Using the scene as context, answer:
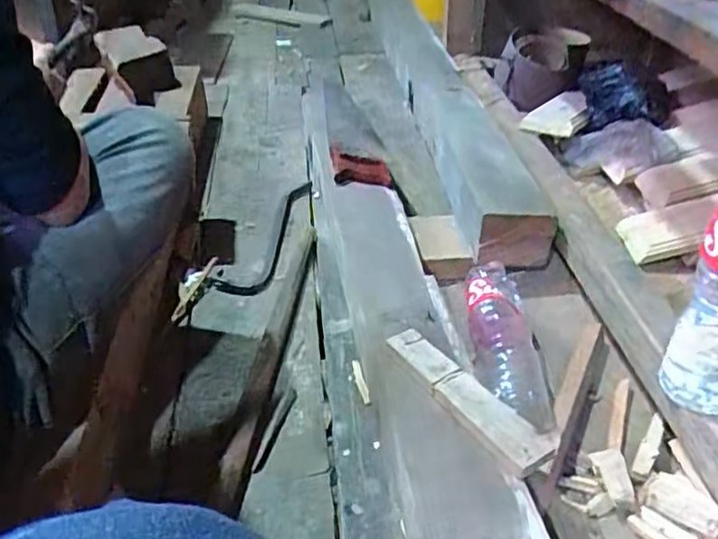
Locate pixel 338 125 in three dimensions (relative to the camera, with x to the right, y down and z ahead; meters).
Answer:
(-0.041, -0.288, 1.296)

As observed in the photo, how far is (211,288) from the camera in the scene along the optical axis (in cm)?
101.2

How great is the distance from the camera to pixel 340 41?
1944 millimetres

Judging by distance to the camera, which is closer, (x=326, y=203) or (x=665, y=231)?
(x=665, y=231)

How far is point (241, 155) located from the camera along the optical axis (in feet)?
4.53

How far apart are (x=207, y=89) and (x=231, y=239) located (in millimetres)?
680

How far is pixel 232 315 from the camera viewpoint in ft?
3.20

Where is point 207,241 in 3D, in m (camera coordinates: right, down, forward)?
(-0.267, -0.050, 1.145)

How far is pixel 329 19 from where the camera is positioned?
1.94 meters

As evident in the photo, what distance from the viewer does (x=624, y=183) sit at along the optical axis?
3.877 ft

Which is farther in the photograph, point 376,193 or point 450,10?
point 450,10

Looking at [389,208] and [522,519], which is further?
[389,208]

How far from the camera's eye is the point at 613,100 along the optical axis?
123.6cm

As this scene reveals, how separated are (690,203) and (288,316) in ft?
2.23

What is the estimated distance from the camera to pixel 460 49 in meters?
1.56

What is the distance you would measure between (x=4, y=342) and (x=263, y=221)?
64.0 centimetres

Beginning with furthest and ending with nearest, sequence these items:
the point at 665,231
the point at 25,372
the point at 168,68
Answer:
1. the point at 168,68
2. the point at 665,231
3. the point at 25,372

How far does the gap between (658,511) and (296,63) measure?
144.8 cm

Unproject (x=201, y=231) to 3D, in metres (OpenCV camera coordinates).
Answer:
(-0.283, -0.067, 1.167)

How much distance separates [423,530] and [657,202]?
2.662 feet

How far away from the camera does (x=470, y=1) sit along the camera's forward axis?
56.42 inches

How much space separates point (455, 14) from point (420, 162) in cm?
49.1

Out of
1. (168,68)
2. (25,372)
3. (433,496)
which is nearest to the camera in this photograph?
(25,372)
